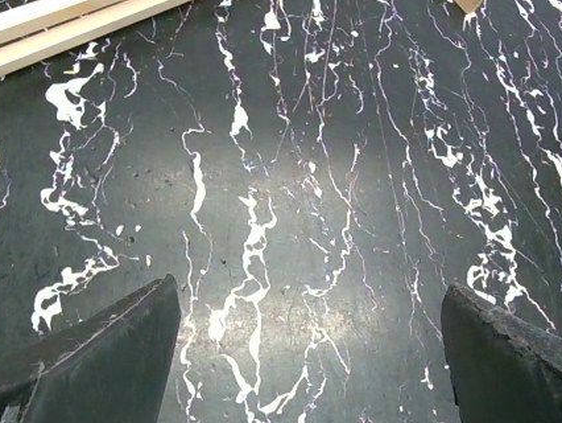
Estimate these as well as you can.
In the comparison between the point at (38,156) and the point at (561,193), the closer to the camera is the point at (38,156).
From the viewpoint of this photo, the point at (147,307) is 4.9 inches away.
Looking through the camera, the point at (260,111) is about 16.6 inches away.
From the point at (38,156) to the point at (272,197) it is 6.4 inches.
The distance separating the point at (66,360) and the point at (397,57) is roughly 18.0 inches.
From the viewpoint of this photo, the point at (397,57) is 19.1 inches away.
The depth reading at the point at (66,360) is 3.5 inches.
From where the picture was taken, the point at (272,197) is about 15.6 inches away.
